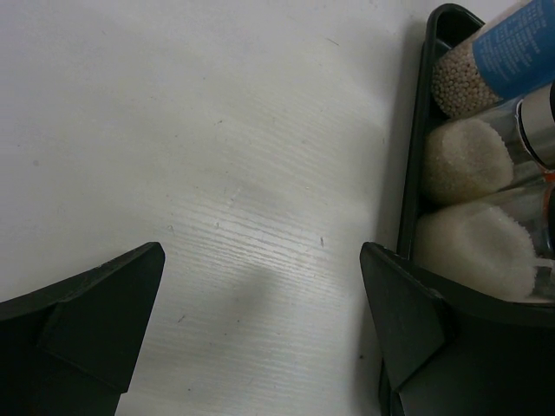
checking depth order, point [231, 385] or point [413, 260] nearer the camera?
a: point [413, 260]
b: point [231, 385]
b
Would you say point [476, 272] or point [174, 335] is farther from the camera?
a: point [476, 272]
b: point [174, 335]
a
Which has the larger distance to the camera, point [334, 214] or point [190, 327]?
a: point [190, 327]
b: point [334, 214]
b
